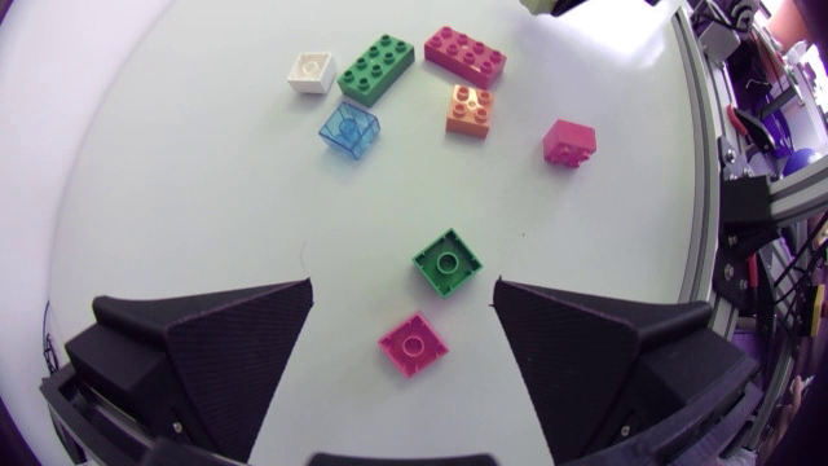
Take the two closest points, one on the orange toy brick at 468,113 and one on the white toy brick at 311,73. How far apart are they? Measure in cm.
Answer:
10
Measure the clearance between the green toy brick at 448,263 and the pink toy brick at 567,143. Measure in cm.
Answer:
9
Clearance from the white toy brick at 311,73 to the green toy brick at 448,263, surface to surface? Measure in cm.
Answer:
15
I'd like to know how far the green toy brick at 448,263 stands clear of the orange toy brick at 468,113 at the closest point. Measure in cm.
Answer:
7
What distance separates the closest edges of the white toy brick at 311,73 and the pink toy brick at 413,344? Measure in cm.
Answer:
18
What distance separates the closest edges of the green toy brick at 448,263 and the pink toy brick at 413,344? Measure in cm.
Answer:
2
